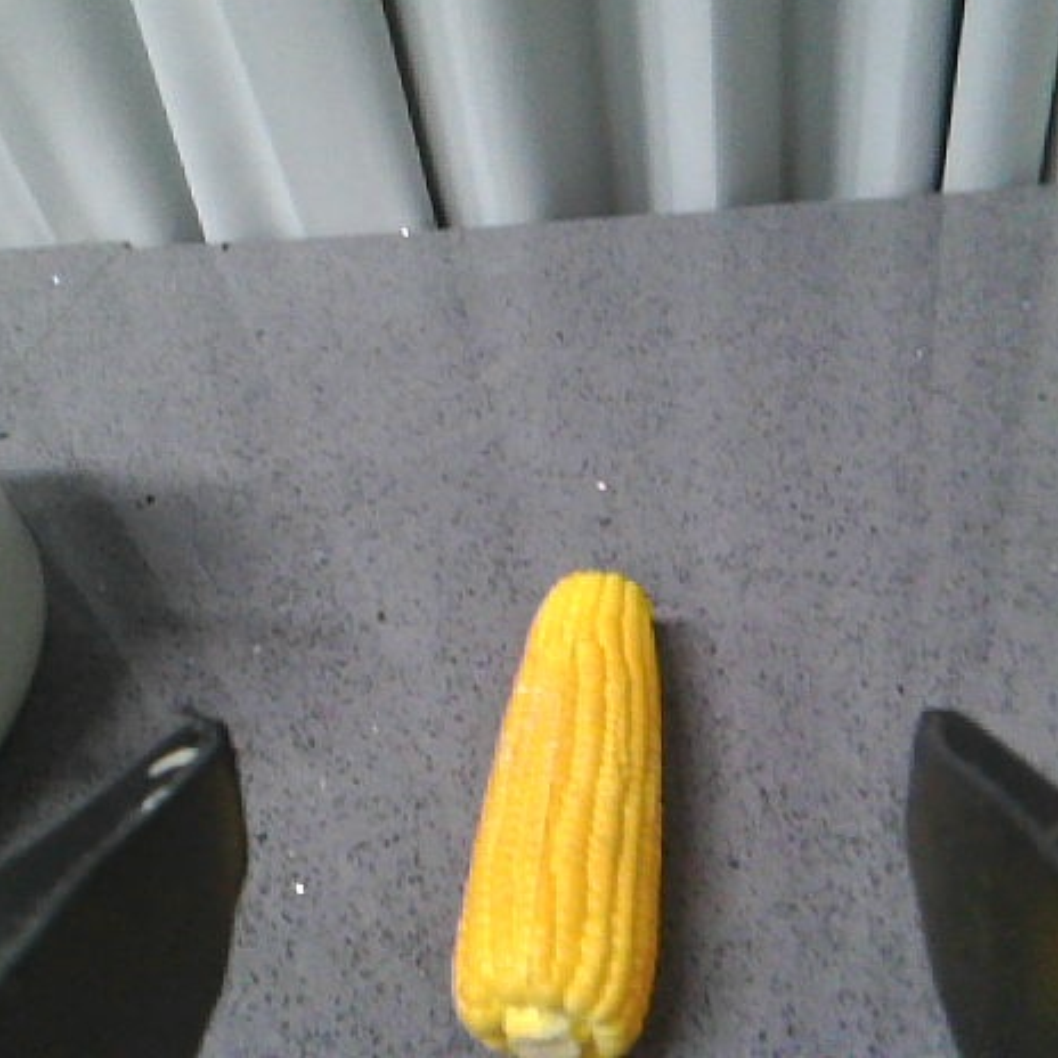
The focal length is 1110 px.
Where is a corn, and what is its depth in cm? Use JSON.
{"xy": [559, 904], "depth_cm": 27.7}
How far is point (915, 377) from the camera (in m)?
0.506
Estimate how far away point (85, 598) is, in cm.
46.5
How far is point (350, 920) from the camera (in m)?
0.336
